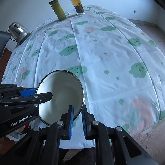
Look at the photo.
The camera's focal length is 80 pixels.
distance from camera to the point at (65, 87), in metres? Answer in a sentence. The range from the camera to the point at (65, 87) is 0.163 m.
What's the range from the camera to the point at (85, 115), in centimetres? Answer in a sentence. The distance from the camera to the point at (85, 115) is 9.1 cm.
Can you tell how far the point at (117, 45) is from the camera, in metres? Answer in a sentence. Measured from the camera, the point at (117, 45) is 0.210 m away.
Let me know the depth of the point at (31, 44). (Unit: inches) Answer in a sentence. The camera is separated from the point at (31, 44) by 15.0 in.
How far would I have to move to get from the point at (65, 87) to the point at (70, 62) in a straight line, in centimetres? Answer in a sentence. The Euclidean distance from the point at (65, 87) to the point at (70, 62) measures 9.1 cm.
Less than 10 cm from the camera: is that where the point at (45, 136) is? yes
